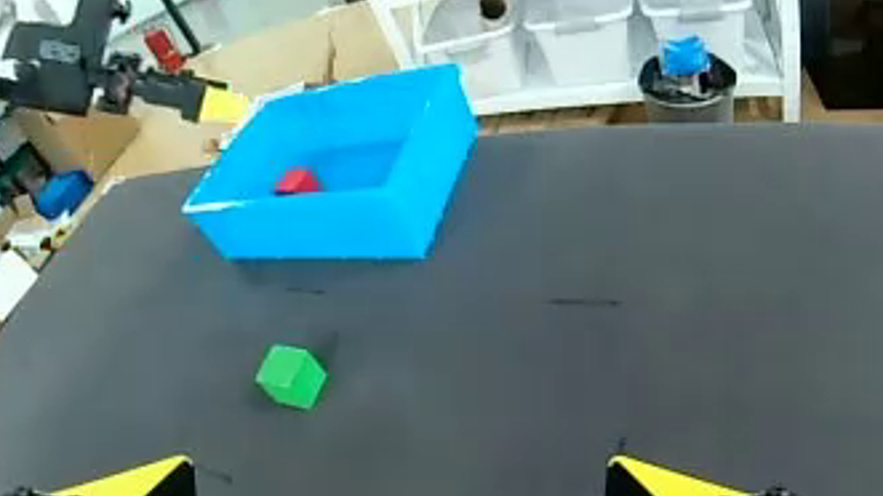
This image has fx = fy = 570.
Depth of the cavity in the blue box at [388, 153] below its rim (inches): 2.7 inches
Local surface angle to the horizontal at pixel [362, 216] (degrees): 89°
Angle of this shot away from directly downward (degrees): 49°
